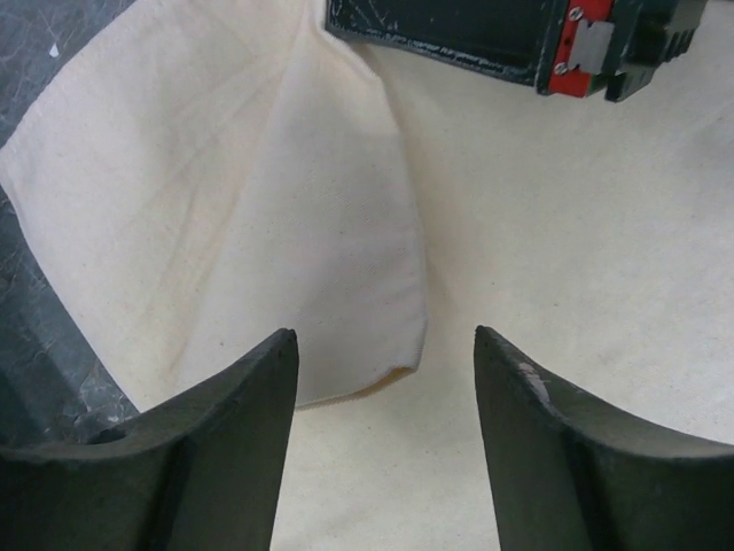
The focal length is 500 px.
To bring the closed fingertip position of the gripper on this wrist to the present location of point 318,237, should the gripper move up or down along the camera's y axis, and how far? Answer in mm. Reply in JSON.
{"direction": "up", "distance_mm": 33}

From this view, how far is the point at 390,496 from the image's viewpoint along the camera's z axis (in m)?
0.189

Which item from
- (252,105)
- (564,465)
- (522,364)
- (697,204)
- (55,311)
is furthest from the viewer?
(55,311)

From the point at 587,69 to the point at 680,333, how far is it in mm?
116

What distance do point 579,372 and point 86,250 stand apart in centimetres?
19.6

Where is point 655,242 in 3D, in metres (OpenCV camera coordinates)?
(0.100, -0.011, 0.167)

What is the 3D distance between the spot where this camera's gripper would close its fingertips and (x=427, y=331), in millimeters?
37

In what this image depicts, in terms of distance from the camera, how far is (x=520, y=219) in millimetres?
174

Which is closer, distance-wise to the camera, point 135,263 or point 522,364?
point 522,364

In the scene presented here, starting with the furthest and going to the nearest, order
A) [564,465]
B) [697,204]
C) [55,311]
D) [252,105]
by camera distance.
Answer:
[55,311] > [252,105] > [697,204] > [564,465]

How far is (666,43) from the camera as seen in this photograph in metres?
0.090

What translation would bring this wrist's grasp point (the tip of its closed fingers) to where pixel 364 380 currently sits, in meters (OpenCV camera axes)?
(-0.006, 0.020, 0.035)

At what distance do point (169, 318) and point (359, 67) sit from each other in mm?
121

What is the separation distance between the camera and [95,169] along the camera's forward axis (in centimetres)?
19.9

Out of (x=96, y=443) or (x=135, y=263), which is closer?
(x=96, y=443)

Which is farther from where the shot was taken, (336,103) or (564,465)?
(336,103)

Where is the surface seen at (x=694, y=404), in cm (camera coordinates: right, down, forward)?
(11.6, 4.6, 16.8)

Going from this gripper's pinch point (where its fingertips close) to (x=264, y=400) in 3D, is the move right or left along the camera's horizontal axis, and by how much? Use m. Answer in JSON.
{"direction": "left", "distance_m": 0.027}

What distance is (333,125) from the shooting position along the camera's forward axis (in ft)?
0.599

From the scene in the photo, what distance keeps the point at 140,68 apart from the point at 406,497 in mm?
193

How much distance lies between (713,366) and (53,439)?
259 mm

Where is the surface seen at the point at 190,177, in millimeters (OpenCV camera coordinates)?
(-67, -38, 194)

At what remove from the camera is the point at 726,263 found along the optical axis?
16.3 cm

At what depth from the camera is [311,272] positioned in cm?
18.8

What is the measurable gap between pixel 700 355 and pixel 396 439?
0.113 meters

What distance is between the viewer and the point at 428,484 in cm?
18.7

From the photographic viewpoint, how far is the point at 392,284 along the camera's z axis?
183 mm
